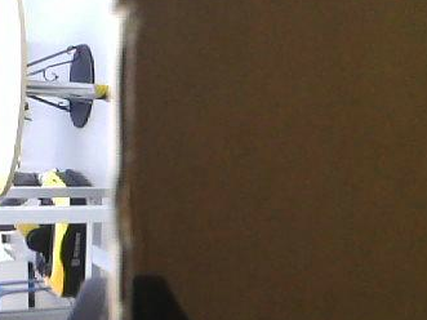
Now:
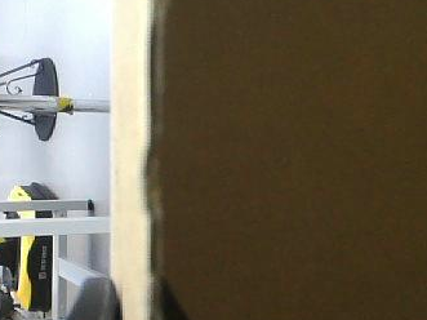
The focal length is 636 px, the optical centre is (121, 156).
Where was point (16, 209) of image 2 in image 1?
[50, 196]
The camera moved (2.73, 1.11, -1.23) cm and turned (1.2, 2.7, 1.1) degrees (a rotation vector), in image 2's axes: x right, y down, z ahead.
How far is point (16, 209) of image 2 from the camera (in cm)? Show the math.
Match in image 1: (50, 196)
Lens distortion: small
With the camera's turn undone = (50, 196) rotated by (-1.2, -2.7, -1.1) degrees = (20, 211)
Shift in x = 20 - 16 = 4 px, too small to triangulate
Estimated depth ≈ 304.5 cm
